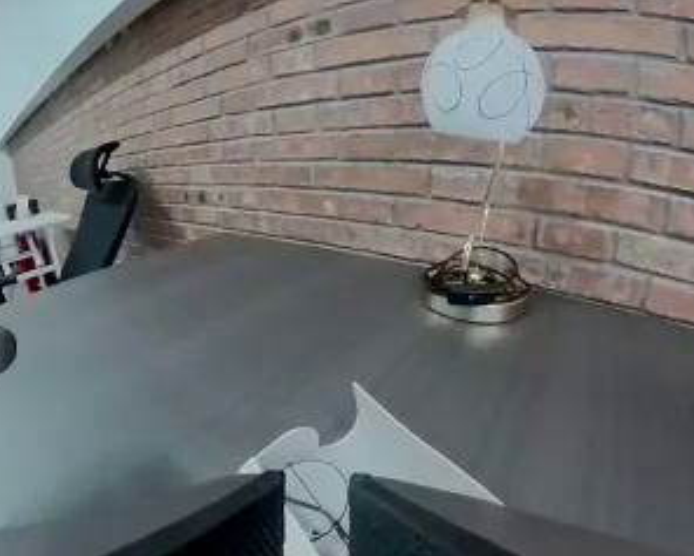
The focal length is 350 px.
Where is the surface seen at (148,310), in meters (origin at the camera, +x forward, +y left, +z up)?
(0.464, 0.285, -0.044)

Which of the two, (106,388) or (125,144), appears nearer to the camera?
(106,388)

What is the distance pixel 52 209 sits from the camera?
2.111 metres

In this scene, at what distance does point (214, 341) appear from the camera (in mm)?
390

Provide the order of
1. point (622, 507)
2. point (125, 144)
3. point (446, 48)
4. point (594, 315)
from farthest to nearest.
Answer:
point (125, 144)
point (594, 315)
point (446, 48)
point (622, 507)

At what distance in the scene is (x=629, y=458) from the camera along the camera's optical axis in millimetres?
217

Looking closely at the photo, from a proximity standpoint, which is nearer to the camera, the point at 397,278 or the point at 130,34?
the point at 397,278

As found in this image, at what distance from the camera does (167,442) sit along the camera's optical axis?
0.238 metres

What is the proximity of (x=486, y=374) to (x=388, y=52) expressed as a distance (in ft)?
1.765

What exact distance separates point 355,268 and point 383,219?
115 mm

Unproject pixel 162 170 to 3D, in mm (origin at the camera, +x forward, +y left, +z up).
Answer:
(1061, 595, 364)

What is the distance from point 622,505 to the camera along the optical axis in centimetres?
17.9

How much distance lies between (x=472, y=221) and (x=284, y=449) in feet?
1.584

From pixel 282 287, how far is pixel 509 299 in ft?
1.077

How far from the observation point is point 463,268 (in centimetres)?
48.0

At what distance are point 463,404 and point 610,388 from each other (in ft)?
0.530

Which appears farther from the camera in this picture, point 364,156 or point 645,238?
point 364,156

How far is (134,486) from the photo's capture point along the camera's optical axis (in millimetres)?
196

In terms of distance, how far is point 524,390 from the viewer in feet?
0.997

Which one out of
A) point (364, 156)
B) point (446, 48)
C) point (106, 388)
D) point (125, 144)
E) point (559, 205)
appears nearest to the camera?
point (106, 388)

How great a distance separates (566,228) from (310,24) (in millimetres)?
589

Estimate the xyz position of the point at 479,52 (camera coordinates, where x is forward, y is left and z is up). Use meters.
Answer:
(0.305, -0.127, 0.215)

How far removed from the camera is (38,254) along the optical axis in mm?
1546
